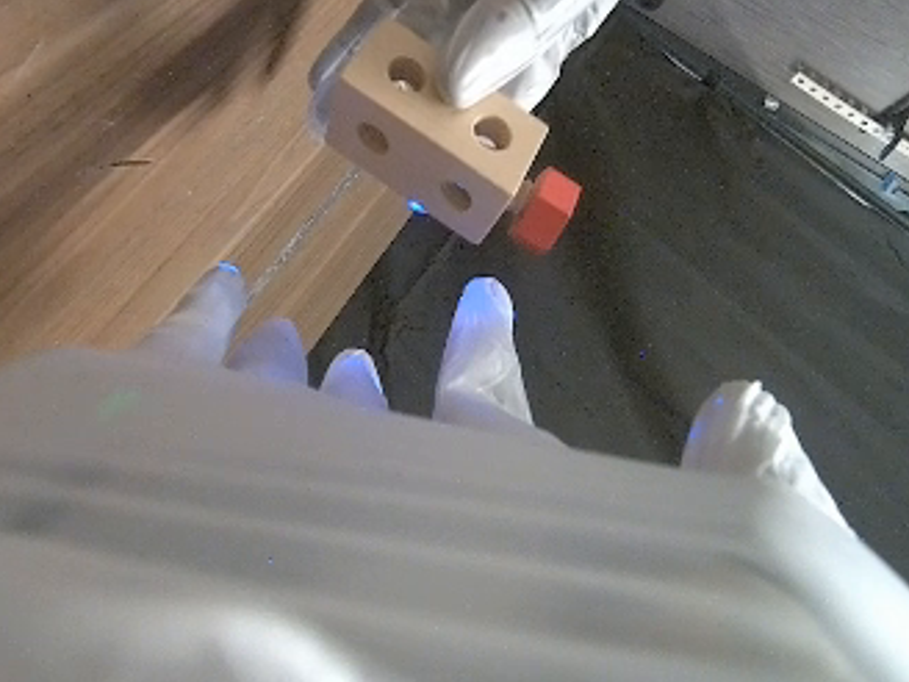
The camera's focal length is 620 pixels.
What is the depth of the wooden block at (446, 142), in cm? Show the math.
Real span: about 6.8 cm
Edge pixels: (342, 71), (518, 192)
Span in pixels = sqrt((518 - 342)^2 + (192 - 71)^2) = 214 px
Depth = focal length * real span / span in pixels = 620 * 6.8 / 214 = 19.7 cm
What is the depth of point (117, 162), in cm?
23.3
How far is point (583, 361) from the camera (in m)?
0.786
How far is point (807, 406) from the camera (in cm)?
84.0
